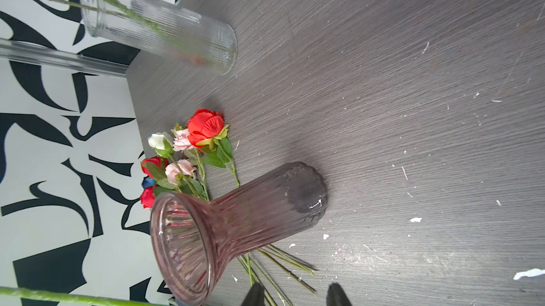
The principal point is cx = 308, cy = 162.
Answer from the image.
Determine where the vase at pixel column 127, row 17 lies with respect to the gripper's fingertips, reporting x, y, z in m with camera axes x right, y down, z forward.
(-0.227, -0.243, 0.201)
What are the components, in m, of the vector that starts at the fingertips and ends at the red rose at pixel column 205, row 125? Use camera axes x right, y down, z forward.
(-0.178, -0.131, 0.336)
